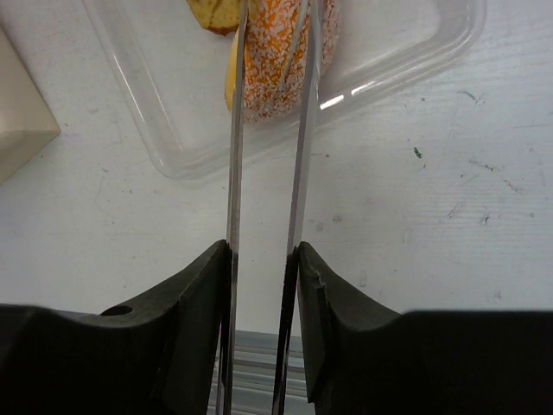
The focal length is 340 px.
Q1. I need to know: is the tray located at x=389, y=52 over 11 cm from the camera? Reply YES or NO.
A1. YES

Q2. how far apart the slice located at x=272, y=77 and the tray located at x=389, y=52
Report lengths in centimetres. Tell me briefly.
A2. Just about 9.0 cm.

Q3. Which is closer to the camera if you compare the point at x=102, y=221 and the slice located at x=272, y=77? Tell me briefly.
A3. It looks like the slice located at x=272, y=77 is nearer.

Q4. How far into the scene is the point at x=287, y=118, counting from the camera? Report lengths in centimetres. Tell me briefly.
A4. The camera is 25.1 cm from the point at x=287, y=118.

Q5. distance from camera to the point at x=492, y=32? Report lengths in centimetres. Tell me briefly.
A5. Looks like 20.0 cm.

